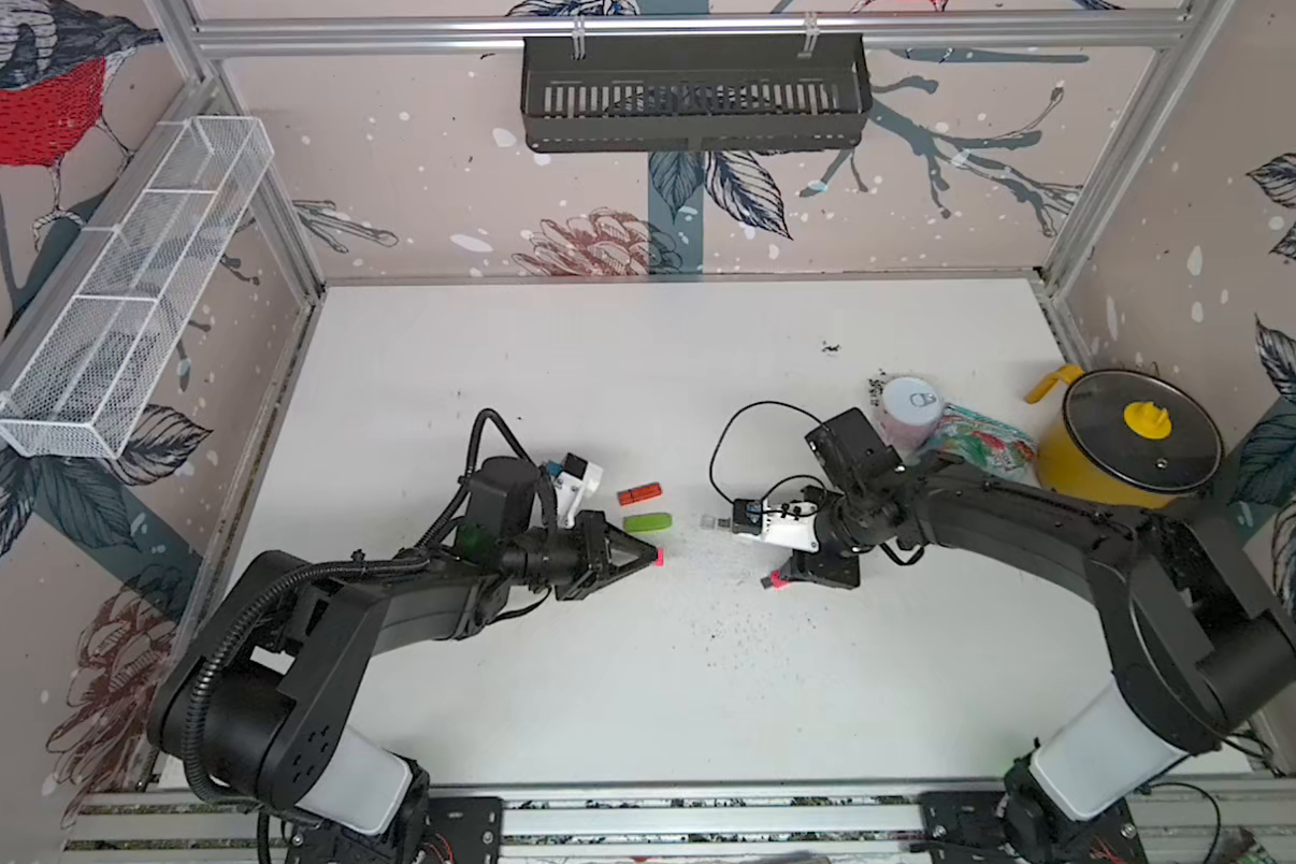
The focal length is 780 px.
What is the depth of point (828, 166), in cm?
113.9
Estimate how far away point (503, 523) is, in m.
0.74
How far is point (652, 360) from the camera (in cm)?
115.8
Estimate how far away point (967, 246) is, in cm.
122.9
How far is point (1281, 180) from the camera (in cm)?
79.6
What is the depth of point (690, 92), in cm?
106.0
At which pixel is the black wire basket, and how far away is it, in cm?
(707, 90), 107.7 cm
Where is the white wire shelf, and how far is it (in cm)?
(144, 257), 82.6 cm
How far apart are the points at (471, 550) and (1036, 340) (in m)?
0.90
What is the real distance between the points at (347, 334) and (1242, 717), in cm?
112.5
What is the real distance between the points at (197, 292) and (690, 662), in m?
0.65
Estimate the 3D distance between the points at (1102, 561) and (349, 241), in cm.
109.1
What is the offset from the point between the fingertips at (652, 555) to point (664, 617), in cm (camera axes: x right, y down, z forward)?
1.4, 8.0, 3.3
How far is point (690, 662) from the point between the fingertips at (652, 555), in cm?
12.7
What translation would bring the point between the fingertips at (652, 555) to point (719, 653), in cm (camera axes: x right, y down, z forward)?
7.4, 11.1, 0.6
